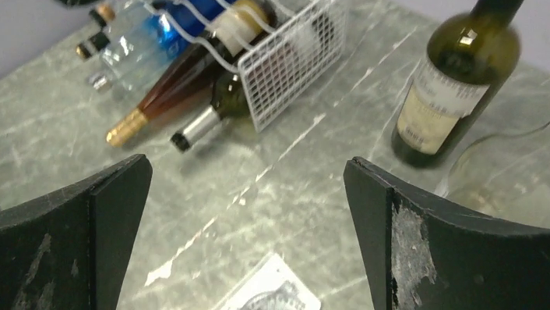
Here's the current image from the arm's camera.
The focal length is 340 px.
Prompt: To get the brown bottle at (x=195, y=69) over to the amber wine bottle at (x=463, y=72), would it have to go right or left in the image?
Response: right

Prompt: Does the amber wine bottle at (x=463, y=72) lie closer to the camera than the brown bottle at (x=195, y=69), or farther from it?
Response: closer

